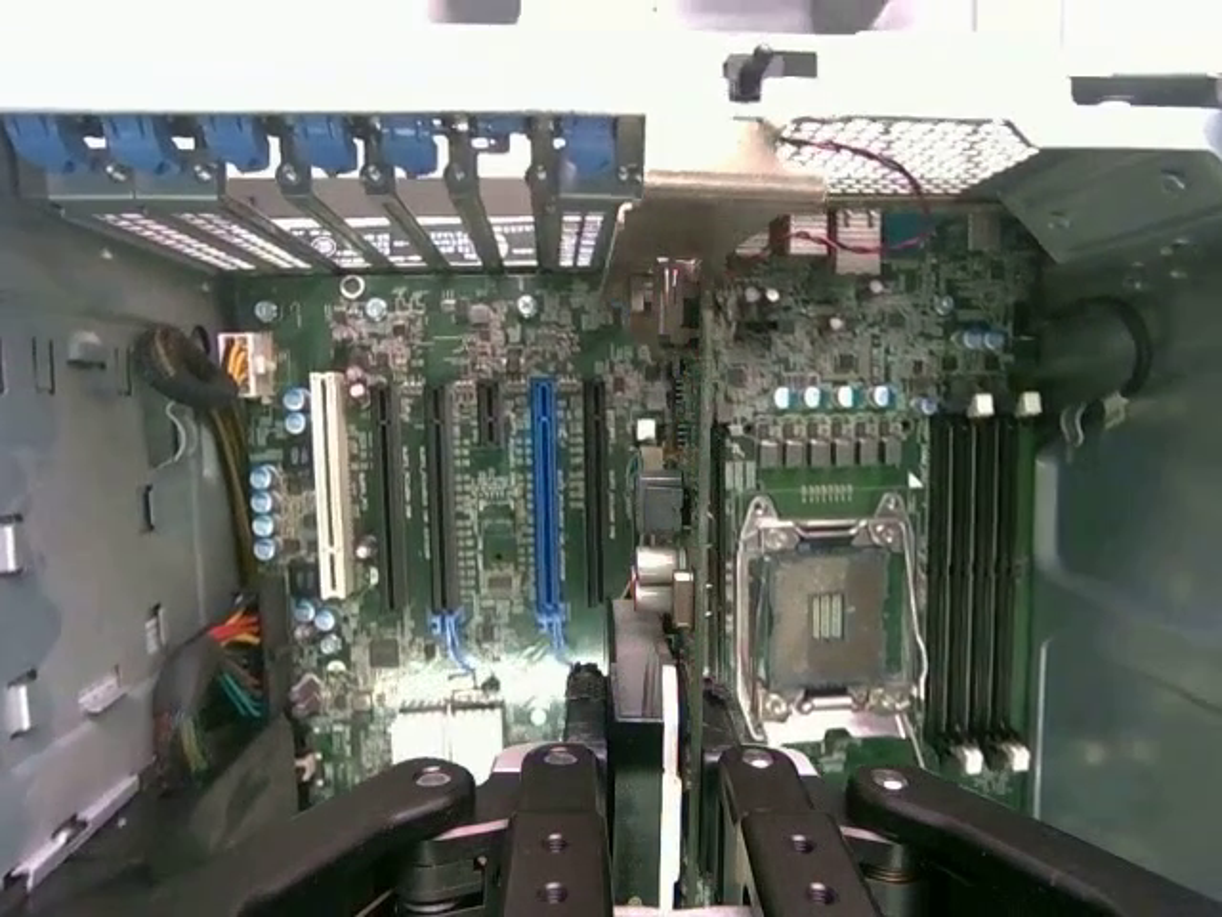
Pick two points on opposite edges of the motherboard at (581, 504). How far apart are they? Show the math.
Actual span ≈ 31.0 cm
Edges: (253, 502), (1023, 509)
Span in pixels = √((1023 − 253)² + (509 − 502)²) = 770 px
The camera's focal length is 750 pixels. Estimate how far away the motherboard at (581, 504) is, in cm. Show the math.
Depth = focal length × actual span ÷ span in pixels = 750 × 31.0 ÷ 770 = 30.2 cm
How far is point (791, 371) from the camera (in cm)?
30.6
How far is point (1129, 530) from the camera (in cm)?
26.6
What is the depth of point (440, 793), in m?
0.10
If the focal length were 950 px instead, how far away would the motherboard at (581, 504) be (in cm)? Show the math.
Depth = focal length × actual span ÷ span in pixels = 950 × 31.0 ÷ 770 = 38.2 cm
